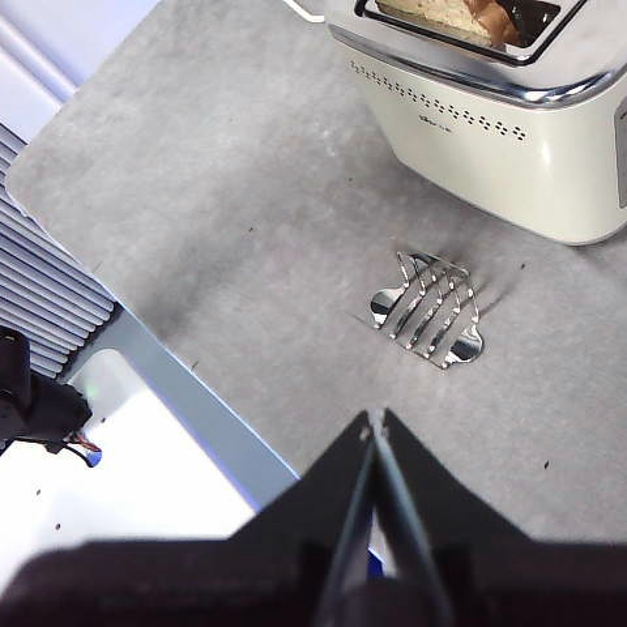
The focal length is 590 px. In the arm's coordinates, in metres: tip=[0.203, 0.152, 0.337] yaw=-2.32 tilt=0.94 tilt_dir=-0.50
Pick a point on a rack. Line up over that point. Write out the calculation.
Rack: at (430, 308)
Spot straight below the gripper: (529, 595)
Offset right in the image ≈ -0.054 m
Offset up in the image ≈ 0.221 m
Image right, in the arm's axes = (cos(yaw), sin(yaw)) = (cos(-2.32), sin(-2.32)) = (-0.681, -0.732)
Image up, in the arm's axes = (-sin(yaw), cos(yaw)) = (0.732, -0.681)
Move = offset right × image right + offset up × image up = -0.054 × (-0.681, -0.732) + 0.221 × (0.732, -0.681) = (0.199, -0.111) m
New position = tip + move = (0.203, 0.152) + (0.199, -0.111) = (0.402, 0.041) m
Length of the move = √(0.199² + (-0.111)²) = 0.228 m
Lined up already (within 0.02 m)? 0.228 ≥ 0.02, so no
